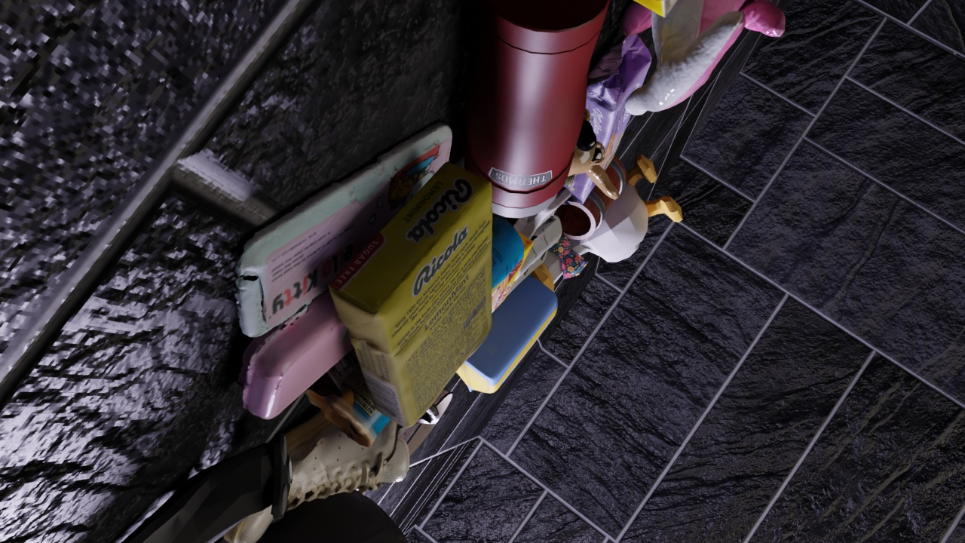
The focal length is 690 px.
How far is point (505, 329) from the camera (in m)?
0.968
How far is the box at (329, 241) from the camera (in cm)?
46.9
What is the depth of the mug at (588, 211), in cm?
95.0
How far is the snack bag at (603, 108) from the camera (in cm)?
80.9
